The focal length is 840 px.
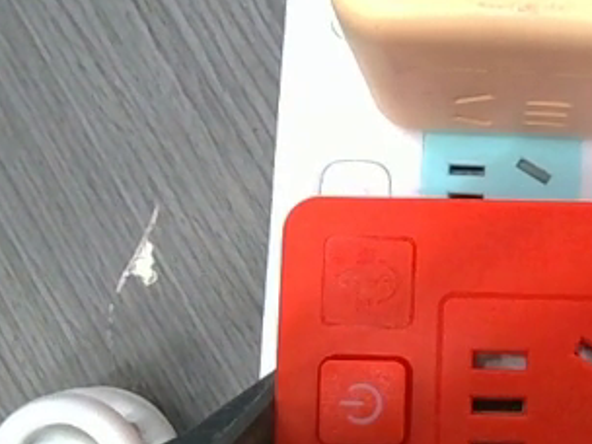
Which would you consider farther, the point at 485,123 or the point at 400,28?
the point at 485,123

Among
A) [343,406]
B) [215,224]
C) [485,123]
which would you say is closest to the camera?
[343,406]

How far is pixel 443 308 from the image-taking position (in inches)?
4.56

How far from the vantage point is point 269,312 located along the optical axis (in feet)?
0.65

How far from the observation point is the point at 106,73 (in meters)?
0.24

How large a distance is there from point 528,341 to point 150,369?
129 millimetres

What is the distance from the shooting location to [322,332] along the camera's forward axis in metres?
0.12

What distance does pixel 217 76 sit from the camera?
0.23 meters

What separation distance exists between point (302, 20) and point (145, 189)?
6.3cm

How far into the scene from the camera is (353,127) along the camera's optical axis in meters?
0.19

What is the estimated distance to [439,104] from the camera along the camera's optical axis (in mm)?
156

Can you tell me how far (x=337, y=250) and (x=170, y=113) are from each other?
0.12m

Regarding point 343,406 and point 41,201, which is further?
point 41,201

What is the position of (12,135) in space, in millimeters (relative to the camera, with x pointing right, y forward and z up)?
(-70, 241, 21)

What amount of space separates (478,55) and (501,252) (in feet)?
0.11

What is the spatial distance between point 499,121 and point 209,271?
0.09 meters

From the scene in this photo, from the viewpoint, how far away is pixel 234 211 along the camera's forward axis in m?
0.22

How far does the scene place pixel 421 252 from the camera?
0.386 ft

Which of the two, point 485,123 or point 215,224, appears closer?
point 485,123

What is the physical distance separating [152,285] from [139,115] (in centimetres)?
4.4

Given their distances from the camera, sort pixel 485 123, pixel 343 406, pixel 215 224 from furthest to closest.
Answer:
pixel 215 224, pixel 485 123, pixel 343 406

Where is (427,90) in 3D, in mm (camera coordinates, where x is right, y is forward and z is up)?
(23, 150, 23)

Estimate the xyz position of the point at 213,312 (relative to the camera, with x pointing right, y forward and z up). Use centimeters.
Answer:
(-1.9, 21.9, -2.3)
